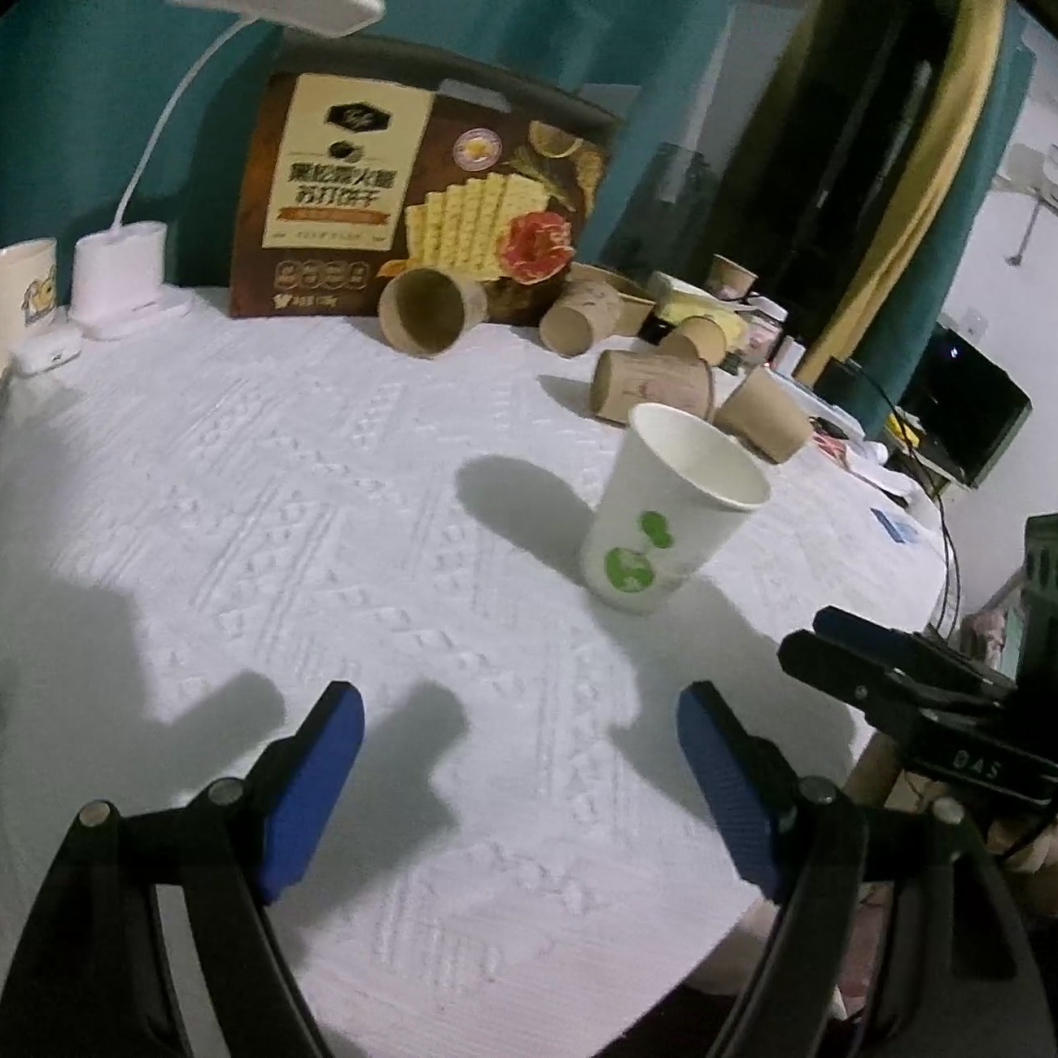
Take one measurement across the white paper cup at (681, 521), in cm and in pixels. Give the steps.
Actual span ≈ 5.7 cm
Edges: (604, 493), (727, 538)
Apparent span = √((727 − 604)² + (538 − 493)²) = 131 px
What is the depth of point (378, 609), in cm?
19.4
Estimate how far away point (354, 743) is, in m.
0.109
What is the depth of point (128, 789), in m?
0.109
